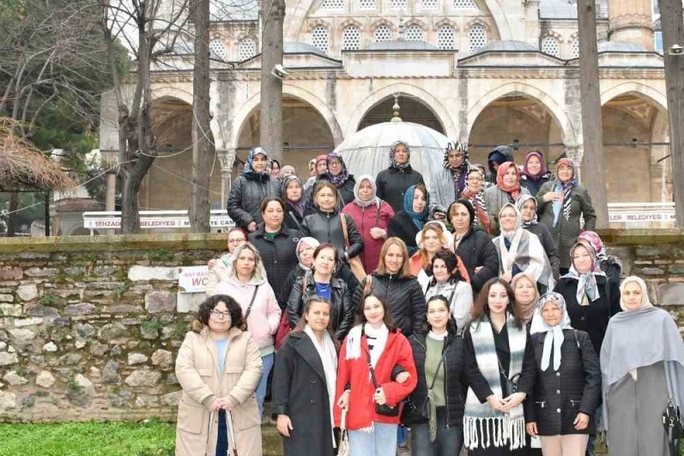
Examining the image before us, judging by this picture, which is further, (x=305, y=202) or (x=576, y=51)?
(x=576, y=51)

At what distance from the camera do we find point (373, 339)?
5500 mm

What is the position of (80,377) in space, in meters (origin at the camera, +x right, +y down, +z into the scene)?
(-2.40, 1.38, 8.53)

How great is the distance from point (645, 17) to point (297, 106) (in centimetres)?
1314

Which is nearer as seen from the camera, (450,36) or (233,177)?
(233,177)

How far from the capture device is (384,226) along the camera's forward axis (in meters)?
7.52

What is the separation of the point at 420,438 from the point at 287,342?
1.00 meters

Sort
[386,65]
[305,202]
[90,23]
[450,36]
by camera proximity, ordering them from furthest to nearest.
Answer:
[450,36] > [386,65] > [90,23] > [305,202]

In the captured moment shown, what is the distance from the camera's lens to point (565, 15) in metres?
40.6

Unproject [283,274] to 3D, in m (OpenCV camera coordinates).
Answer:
(-0.45, 0.36, 7.05)

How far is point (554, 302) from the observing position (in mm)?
5460

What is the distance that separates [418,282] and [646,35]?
2922 cm

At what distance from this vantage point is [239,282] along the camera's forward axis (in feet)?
20.6

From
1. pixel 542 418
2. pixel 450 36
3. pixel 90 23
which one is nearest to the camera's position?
pixel 542 418

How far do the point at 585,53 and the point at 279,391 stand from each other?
8.51 metres

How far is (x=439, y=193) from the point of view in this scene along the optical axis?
9487 millimetres

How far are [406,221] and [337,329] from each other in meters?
1.47

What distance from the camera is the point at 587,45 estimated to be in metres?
12.2

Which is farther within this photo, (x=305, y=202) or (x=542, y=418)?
(x=305, y=202)

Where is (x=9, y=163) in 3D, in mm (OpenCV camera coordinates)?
(-3940, -764, 11104)

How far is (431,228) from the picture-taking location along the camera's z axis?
248 inches

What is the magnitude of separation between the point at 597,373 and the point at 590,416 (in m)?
0.26

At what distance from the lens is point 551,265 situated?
6.93 metres
